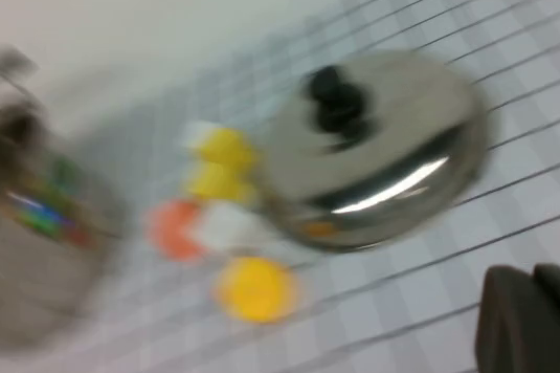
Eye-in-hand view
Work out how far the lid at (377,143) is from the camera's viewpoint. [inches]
about 19.8 inches
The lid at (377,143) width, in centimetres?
about 19.5 centimetres
